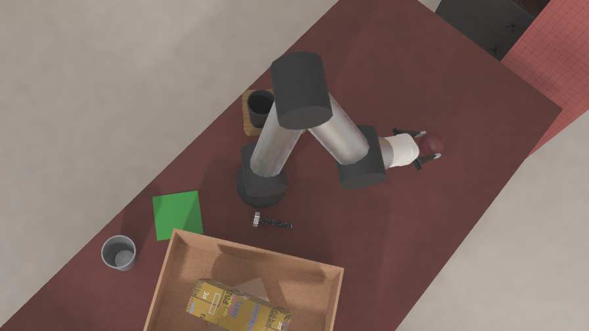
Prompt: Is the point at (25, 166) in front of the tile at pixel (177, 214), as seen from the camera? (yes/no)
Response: No

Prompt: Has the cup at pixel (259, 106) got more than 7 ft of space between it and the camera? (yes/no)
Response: No

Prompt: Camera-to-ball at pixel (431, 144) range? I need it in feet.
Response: 4.5 ft

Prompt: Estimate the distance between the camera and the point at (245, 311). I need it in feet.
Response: 4.0 ft

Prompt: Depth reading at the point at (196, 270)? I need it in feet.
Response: 4.6 ft

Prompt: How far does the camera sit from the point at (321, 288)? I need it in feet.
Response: 4.6 ft

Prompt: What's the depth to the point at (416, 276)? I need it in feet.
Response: 4.7 ft

